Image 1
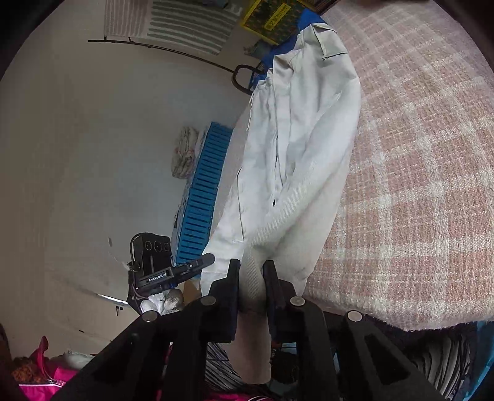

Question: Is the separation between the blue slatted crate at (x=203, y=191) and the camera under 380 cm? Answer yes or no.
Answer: yes

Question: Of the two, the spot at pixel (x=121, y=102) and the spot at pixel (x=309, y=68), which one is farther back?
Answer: the spot at pixel (x=121, y=102)

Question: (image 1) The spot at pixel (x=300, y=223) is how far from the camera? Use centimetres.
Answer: ~14 cm

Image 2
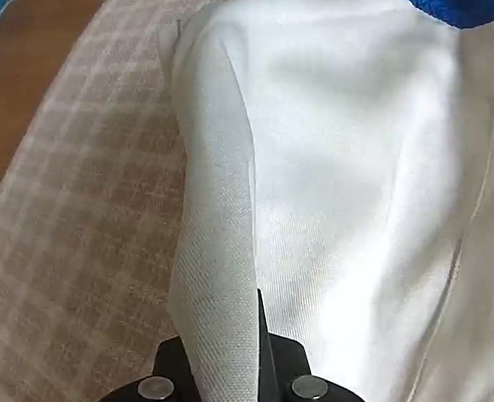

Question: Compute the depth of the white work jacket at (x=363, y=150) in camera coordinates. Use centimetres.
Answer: ~18 cm

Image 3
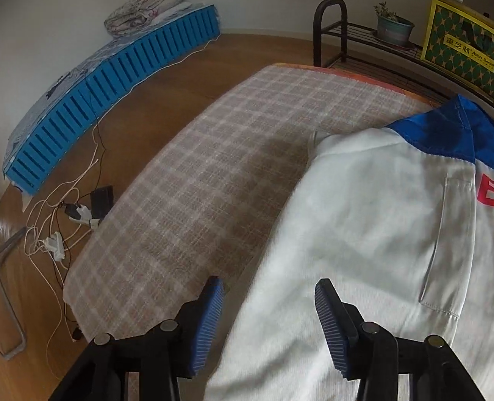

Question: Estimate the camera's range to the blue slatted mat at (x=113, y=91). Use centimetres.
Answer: ~112 cm

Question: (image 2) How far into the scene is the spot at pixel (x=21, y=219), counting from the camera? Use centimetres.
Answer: ~32 cm

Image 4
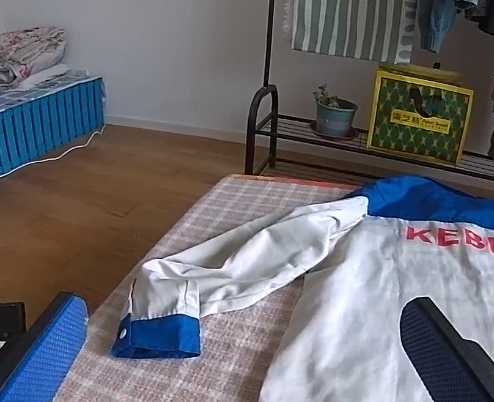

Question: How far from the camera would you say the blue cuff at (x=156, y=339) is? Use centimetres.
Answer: ~40 cm

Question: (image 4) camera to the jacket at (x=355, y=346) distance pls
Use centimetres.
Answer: ~41 cm

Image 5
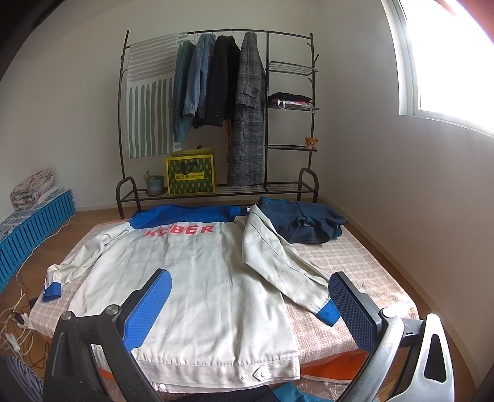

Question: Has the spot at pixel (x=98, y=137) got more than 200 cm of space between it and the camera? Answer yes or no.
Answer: no

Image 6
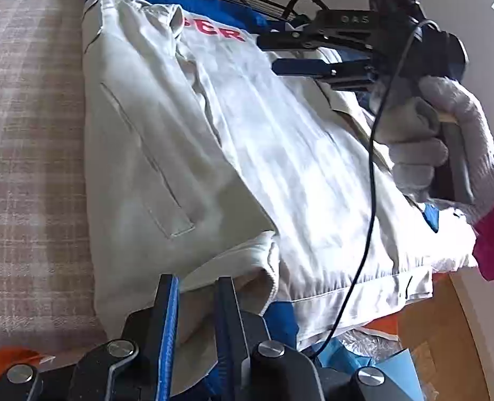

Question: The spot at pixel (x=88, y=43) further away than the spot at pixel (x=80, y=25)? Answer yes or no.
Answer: no

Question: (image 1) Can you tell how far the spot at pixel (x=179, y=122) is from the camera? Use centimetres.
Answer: ~206 cm

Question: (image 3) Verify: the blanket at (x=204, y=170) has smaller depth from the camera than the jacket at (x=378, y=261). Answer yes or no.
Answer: no

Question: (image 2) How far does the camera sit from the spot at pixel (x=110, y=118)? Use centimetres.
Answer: ~32 cm

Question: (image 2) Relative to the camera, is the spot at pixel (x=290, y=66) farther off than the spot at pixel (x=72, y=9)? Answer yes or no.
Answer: no

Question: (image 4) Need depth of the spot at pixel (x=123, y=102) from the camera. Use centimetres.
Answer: ~178 cm

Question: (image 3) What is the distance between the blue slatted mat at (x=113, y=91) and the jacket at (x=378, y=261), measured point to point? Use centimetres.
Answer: ~150 cm

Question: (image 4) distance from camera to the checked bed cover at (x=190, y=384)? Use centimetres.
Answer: ~38 cm

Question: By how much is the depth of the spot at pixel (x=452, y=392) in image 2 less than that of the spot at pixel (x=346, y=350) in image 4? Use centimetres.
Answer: 27 cm

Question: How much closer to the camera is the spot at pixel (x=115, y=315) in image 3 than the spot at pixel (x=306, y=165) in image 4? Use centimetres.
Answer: 131 cm

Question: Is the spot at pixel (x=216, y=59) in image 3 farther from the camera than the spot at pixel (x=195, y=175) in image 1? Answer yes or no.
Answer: no

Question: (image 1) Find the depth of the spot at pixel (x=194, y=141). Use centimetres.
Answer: ~214 cm

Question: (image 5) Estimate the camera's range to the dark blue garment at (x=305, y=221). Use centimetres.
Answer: ~63 cm

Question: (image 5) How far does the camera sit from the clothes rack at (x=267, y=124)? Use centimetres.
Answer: ~119 cm

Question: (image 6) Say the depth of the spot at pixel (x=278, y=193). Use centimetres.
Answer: ~33 cm

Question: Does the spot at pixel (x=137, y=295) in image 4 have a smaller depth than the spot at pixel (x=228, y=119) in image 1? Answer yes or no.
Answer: yes

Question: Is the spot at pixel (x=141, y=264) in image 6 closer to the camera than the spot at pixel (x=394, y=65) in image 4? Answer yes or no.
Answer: yes

